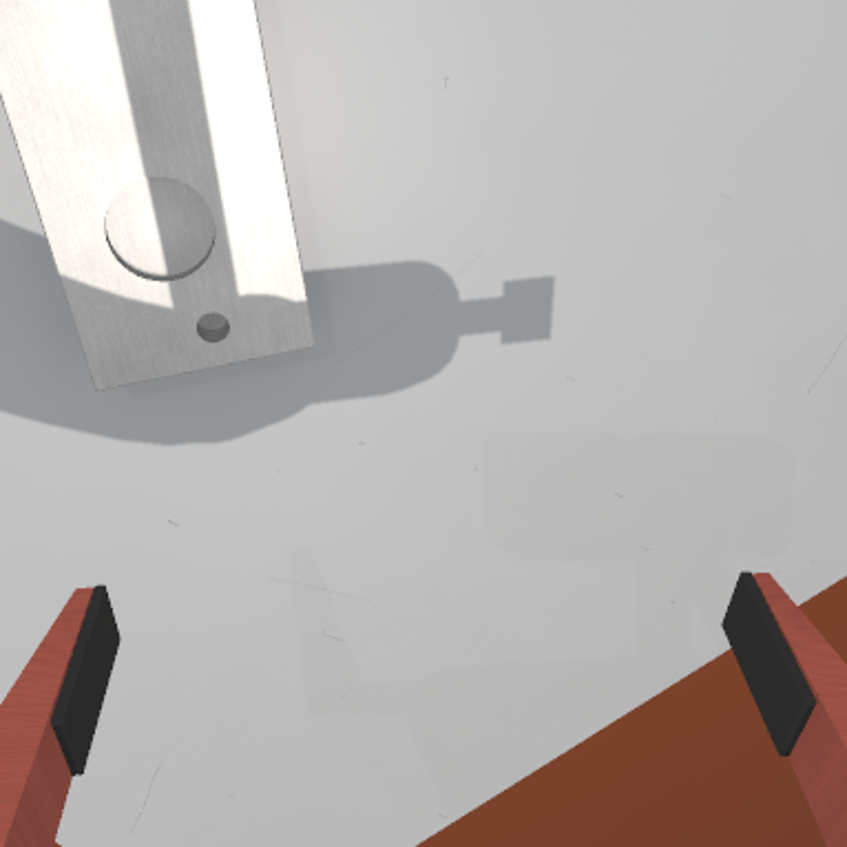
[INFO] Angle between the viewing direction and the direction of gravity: 33°
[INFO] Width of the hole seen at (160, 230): 2.5 centimetres
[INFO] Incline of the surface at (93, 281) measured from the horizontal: 0°
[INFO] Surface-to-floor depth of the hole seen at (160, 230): 0.4 centimetres
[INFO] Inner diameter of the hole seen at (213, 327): 0.8 centimetres
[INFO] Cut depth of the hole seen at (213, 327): 0.9 centimetres
